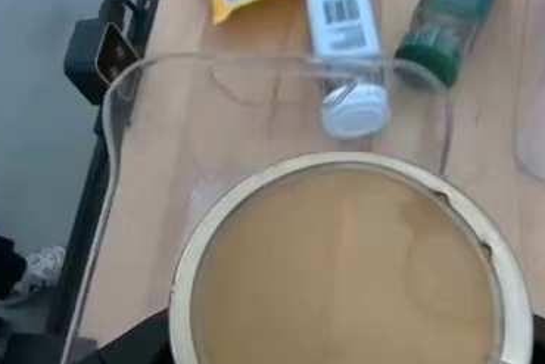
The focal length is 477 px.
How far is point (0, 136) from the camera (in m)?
1.401
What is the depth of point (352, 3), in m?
0.318
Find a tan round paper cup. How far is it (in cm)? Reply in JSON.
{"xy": [352, 310], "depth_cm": 7.9}
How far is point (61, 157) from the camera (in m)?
1.343
